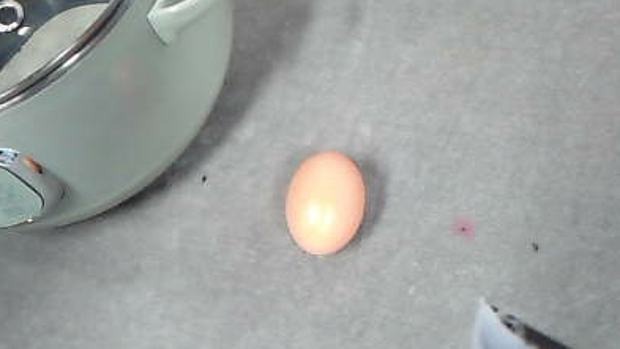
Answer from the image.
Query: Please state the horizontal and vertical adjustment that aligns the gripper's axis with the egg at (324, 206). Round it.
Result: 4 centimetres right, 7 centimetres down
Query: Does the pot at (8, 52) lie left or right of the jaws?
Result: Left
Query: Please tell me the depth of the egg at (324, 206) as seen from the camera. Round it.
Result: 38 centimetres
